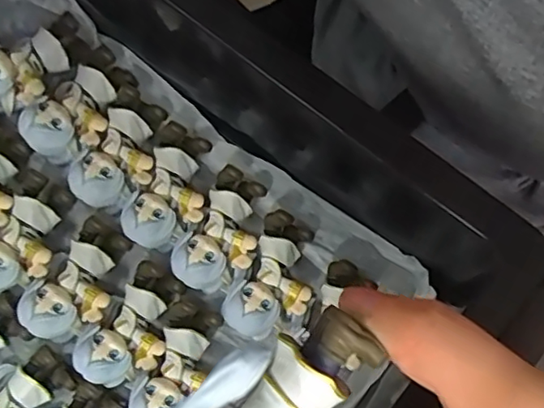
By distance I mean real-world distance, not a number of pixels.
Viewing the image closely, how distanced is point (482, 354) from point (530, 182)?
28.7 cm

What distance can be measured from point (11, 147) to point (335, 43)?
23.6 centimetres

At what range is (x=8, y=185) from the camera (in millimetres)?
310

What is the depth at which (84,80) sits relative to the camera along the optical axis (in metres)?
0.311

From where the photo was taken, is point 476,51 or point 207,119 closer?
point 476,51

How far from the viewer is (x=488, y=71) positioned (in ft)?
0.845

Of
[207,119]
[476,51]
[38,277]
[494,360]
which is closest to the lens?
[494,360]

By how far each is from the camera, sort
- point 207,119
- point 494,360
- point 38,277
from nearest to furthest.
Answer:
point 494,360 → point 38,277 → point 207,119

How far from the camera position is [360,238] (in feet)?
0.952

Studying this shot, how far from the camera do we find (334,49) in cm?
44.0

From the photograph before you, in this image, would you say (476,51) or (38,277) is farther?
(38,277)

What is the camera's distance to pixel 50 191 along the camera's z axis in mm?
308

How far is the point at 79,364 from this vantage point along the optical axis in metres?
0.264

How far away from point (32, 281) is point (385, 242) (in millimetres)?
177

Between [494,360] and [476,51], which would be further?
[476,51]

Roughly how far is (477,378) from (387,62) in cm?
31.6

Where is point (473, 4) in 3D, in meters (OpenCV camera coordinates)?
(0.085, -0.081, 0.250)

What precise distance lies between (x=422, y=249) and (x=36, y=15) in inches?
9.81

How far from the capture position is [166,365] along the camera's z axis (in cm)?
26.7

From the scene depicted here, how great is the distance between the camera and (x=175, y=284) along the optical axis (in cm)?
29.0

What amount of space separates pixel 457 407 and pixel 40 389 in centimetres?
21.9

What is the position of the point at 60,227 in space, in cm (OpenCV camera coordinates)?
(-10.9, 1.5, 30.8)

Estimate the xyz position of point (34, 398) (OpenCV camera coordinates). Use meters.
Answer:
(-0.113, 0.094, 0.269)
